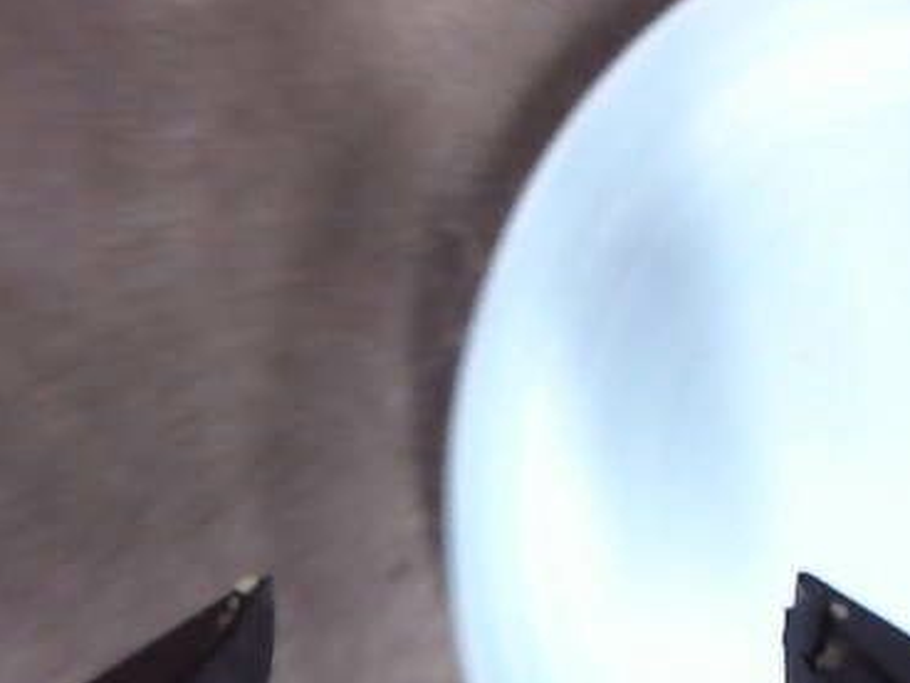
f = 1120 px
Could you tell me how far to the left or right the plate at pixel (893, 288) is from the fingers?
2.6 in right
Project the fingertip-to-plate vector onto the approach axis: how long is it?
3.4 in
